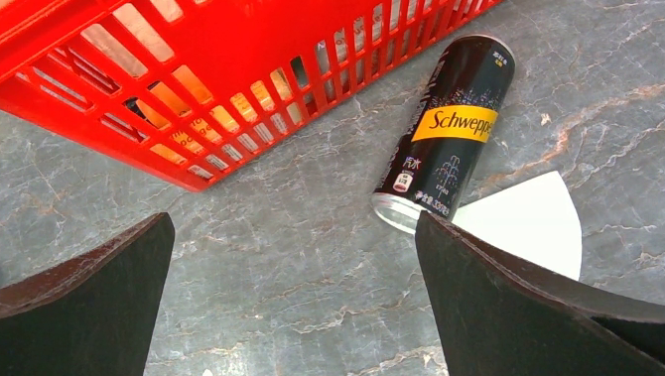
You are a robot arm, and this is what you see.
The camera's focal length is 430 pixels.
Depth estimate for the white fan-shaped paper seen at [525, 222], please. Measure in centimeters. 32.3 cm.
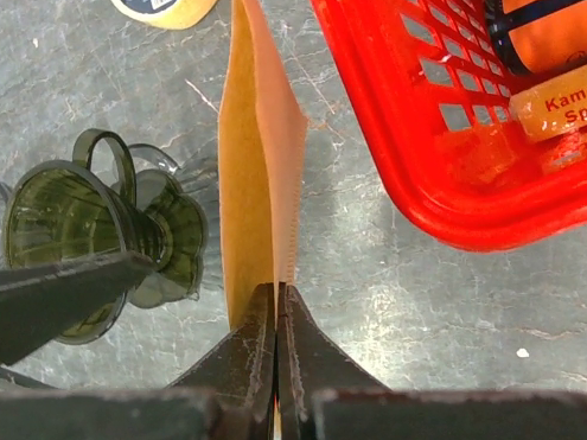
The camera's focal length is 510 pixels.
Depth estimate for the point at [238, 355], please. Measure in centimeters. 9.1 cm.
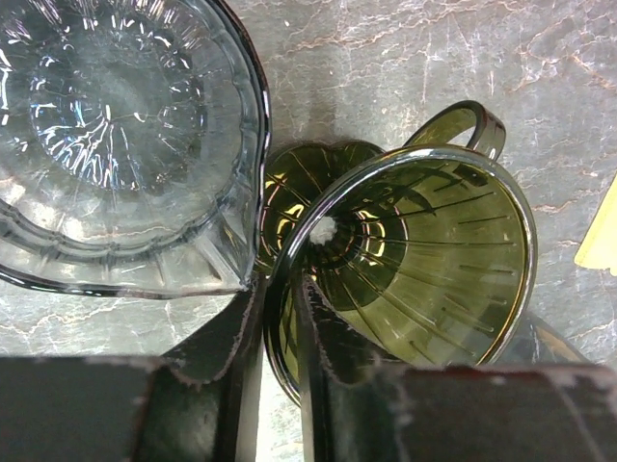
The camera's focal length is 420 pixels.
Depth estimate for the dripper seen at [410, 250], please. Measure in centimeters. 18.2 cm.
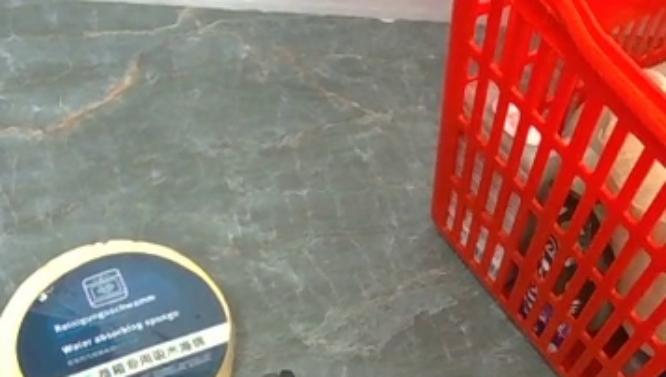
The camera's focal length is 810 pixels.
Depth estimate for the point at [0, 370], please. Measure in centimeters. 40.5 cm.
